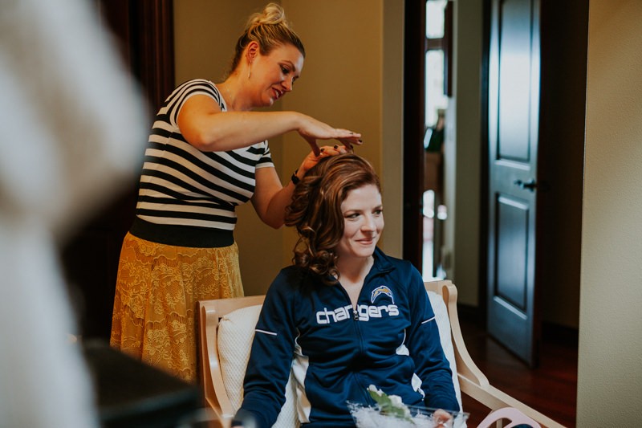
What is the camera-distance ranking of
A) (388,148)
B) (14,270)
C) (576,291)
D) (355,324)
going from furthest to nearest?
(576,291) → (388,148) → (355,324) → (14,270)

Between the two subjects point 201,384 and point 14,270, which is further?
point 201,384

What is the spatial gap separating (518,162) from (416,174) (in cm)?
93

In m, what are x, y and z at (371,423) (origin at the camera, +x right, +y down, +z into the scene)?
(0.10, 0.40, 1.32)

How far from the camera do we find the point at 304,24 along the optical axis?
3146mm

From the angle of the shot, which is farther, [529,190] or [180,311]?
[529,190]

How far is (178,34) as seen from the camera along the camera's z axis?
9.94 ft

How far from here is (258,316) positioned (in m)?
1.72

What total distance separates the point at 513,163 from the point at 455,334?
213cm

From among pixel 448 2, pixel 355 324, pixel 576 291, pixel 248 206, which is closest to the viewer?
pixel 355 324

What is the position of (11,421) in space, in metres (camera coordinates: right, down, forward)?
(-0.12, 0.08, 0.26)

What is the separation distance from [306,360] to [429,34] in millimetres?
4712

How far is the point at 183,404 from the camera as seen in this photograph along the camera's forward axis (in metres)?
0.32

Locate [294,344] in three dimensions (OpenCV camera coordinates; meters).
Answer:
(-0.06, 0.31, 1.65)

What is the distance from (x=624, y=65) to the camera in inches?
69.6

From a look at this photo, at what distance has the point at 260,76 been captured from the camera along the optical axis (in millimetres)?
1839

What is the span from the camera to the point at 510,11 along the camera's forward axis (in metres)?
3.80

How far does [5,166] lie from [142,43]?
291cm

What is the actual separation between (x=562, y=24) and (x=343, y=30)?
5.63ft

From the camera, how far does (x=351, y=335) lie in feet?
5.32

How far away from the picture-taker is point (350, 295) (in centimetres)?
169

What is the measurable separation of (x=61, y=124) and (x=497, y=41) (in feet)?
13.1

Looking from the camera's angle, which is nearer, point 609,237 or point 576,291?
point 609,237
